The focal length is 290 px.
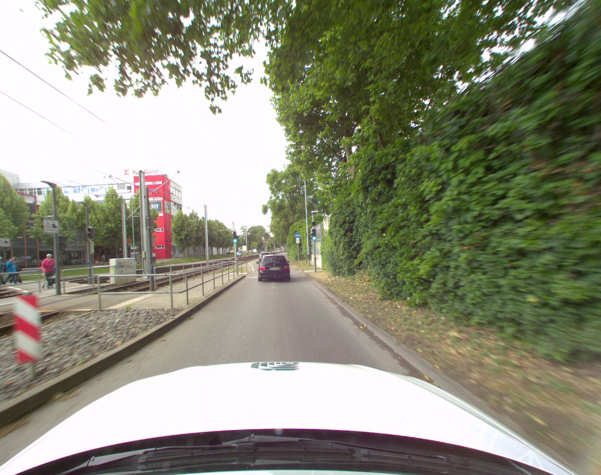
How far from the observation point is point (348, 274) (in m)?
13.4

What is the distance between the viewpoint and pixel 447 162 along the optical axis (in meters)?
4.27

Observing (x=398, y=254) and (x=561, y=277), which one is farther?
(x=398, y=254)

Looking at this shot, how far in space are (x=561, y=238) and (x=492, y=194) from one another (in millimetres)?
866

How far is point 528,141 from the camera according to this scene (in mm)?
3798

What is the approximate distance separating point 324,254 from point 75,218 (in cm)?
3767

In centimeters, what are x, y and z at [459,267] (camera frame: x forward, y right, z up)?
(435, 220, -43)

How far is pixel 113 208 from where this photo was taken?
43557 millimetres

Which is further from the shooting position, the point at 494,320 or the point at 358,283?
the point at 358,283

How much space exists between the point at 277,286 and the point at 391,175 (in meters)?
7.76

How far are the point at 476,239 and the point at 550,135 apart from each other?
1.29 meters

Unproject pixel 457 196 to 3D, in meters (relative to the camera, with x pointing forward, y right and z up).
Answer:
(4.22, 2.08, 0.53)

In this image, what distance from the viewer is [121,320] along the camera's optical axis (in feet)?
18.8

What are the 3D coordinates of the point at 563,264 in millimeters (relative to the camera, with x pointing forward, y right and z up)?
(3294, 2664, -279)

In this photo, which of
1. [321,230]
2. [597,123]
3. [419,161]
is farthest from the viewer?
[321,230]

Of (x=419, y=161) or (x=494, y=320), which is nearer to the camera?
(x=494, y=320)

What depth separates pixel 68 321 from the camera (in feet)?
20.2

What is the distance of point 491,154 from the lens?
146 inches

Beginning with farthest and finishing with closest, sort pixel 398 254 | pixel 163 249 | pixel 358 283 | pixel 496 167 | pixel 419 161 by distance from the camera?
pixel 163 249
pixel 358 283
pixel 398 254
pixel 419 161
pixel 496 167

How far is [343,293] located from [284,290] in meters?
3.02

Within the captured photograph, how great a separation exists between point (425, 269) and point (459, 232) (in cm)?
127

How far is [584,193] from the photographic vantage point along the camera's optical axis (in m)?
2.97

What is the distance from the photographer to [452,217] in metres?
4.35
